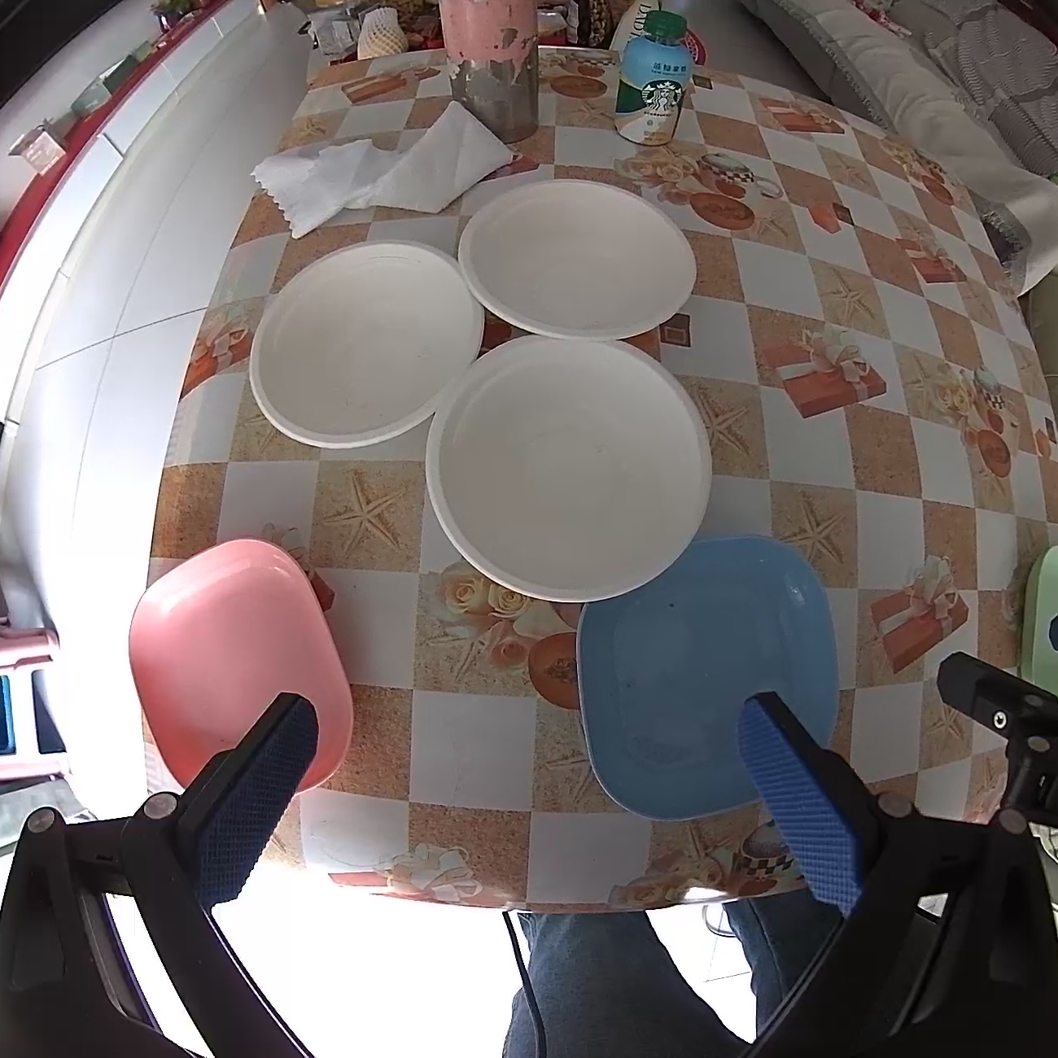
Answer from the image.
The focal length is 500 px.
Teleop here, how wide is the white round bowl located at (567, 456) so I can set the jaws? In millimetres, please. 127
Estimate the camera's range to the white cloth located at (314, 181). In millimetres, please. 272
